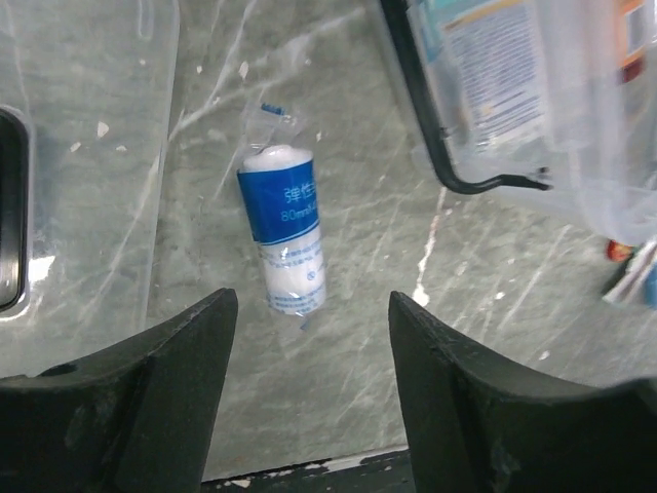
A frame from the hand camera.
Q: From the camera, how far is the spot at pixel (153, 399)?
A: That's 7.9 cm.
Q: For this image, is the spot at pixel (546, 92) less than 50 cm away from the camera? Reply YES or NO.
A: YES
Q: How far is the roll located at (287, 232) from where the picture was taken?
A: The roll located at (287, 232) sits about 18.6 cm away.
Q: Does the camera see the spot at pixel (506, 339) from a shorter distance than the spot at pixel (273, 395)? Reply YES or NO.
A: NO
